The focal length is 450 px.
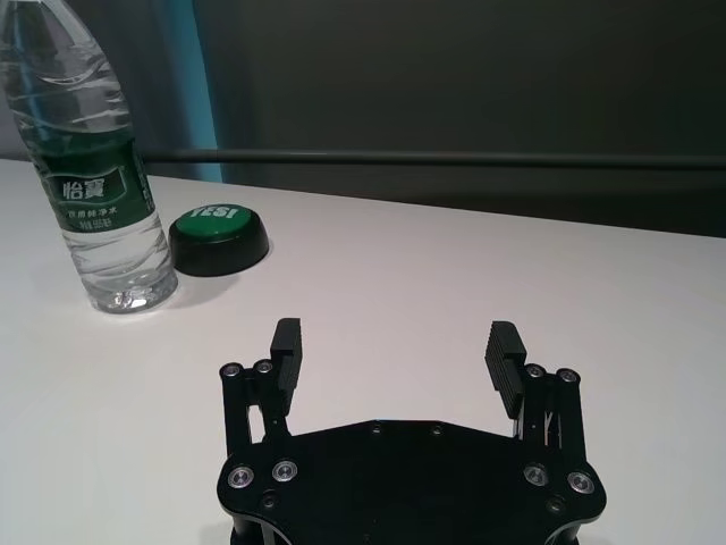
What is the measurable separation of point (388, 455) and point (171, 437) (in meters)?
0.17

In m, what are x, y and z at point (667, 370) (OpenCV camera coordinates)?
(0.184, 0.057, 0.270)

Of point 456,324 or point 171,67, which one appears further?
point 171,67

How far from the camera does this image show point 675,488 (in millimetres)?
204

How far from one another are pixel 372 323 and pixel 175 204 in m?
0.30

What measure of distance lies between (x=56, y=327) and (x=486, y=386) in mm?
286

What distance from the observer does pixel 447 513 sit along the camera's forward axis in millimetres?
92

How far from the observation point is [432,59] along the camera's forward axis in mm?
752

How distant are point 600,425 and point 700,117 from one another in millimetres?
708

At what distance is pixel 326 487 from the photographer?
0.319ft

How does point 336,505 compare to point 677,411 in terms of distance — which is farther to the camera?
point 677,411

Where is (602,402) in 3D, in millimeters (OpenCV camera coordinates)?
(133, 70, 248)

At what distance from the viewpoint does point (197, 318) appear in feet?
1.02

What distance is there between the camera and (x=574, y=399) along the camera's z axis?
132 mm

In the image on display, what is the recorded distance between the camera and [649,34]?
666 mm

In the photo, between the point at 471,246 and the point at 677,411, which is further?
the point at 471,246

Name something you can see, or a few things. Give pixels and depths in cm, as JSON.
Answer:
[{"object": "button", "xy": [221, 236], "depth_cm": 35.0}, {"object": "bottle", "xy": [90, 172], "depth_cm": 26.0}]

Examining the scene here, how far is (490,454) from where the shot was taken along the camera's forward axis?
0.342 feet
